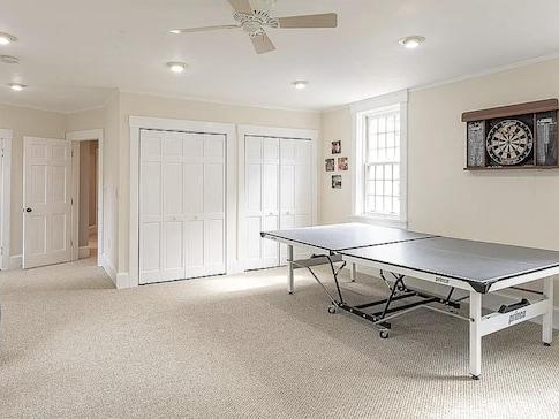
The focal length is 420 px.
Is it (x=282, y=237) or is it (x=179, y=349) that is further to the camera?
(x=282, y=237)

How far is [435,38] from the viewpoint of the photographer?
317 centimetres

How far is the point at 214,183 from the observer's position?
5429 millimetres

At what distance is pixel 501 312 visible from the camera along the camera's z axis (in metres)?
2.83

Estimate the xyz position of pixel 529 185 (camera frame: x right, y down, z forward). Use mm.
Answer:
(2231, -211, 3782)

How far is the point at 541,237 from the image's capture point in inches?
147

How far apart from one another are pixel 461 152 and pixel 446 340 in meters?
1.99

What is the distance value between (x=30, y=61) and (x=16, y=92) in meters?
1.59

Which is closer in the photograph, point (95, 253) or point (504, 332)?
point (504, 332)

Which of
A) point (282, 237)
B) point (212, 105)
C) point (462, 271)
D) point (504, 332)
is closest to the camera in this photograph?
point (462, 271)

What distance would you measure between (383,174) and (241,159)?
188 centimetres

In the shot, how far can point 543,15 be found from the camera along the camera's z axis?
276 cm

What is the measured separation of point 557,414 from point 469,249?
1470mm

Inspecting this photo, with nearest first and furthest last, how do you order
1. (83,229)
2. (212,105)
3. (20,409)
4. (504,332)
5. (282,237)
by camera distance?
(20,409), (504,332), (282,237), (212,105), (83,229)

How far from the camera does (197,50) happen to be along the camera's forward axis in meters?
3.40

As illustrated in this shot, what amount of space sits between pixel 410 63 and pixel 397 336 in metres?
2.42

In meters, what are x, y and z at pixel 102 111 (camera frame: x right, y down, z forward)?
(-2.50, -1.39, 5.81)

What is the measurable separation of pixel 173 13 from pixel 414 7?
1525 millimetres

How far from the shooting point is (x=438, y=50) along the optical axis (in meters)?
3.45

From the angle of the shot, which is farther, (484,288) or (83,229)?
(83,229)

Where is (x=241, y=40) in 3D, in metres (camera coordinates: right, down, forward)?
(-0.29, -1.30, 3.21)

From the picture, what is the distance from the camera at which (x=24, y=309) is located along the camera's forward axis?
398 cm

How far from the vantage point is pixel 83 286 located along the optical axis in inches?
194
